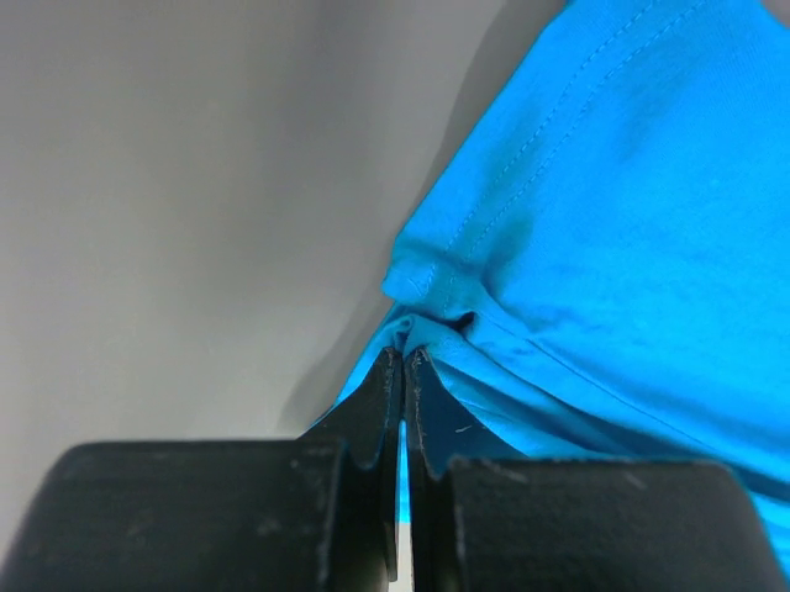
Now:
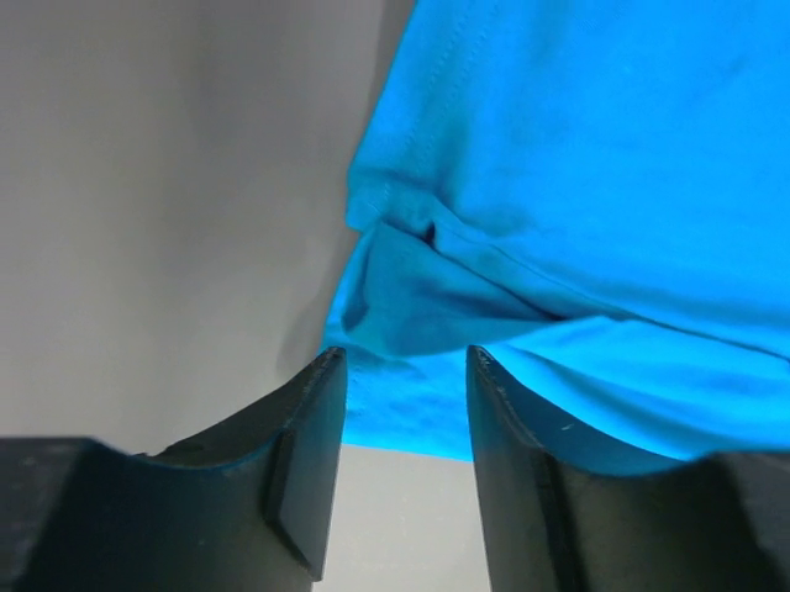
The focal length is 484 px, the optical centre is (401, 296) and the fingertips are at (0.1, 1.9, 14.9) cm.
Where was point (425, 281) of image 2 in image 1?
[450, 368]
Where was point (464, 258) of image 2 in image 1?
[495, 352]
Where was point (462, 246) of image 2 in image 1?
[496, 338]
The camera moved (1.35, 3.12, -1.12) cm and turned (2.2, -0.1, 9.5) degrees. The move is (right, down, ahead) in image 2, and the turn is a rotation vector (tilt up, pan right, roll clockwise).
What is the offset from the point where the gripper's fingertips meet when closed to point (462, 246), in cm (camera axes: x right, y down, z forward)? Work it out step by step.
In image 1: (496, 338)
Lens distortion: small
With the camera's turn undone = (496, 338) rotated by (-2.2, 0.1, -9.5) degrees = (504, 340)
Shift in y = 340 - 246 = 94 px
Pixels from centre = 340 - 296 = 44 px
Depth = (focal length * move down - pixels from centre * move ahead) / shift = (484 * 3.12 - 44 * (-1.12)) / 94 = (1510.08 - (-49.28)) / 94 = 1559.36 / 94 = 16.6 cm
Right of the camera = (x - centre x) * depth / focal length = (462 - 401) * 16.6 / 484 = 2.1 cm
Down from the camera = (y - centre y) * depth / focal length = (246 - 296) * 16.6 / 484 = -1.7 cm
Offset = (right, down, depth) - fingertips = (2.1, -1.7, 16.6) - (0.1, 1.9, 14.9) = (2.0, -3.6, 1.7) cm
Would the fingertips close on that exact spot? no
